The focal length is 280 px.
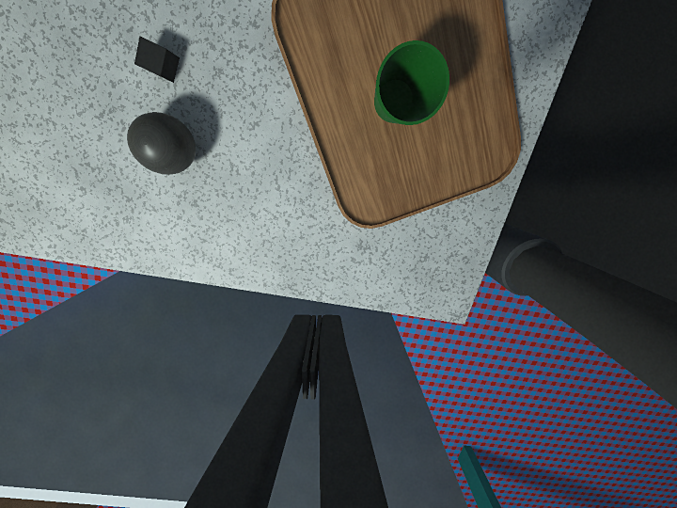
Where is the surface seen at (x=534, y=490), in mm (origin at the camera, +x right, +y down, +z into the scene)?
(1179, 1422, 1675)

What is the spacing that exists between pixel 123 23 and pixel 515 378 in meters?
1.784

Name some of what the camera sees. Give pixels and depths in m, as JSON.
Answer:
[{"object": "cup", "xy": [411, 84], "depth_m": 0.324}, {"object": "tray", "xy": [376, 150], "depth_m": 0.358}, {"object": "ball", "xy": [161, 143], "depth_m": 0.292}, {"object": "cube", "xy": [156, 59], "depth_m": 0.298}]

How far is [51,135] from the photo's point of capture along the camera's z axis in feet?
1.129

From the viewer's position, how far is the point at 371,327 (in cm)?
77.4

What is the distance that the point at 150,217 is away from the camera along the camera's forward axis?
0.381 meters

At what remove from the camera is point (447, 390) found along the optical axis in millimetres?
1398

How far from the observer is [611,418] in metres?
1.496

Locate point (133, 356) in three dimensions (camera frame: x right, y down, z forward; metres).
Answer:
(-0.388, 0.193, 0.526)

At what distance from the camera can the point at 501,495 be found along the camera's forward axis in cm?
168.0

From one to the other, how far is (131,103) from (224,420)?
1.514 feet

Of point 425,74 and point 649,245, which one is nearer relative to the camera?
point 425,74

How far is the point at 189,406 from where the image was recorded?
0.452 meters

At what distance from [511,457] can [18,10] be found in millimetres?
2317

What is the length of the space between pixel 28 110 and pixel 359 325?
0.720m

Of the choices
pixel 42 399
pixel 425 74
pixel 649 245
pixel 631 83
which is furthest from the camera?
pixel 631 83

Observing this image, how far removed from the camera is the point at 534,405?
1.449 m
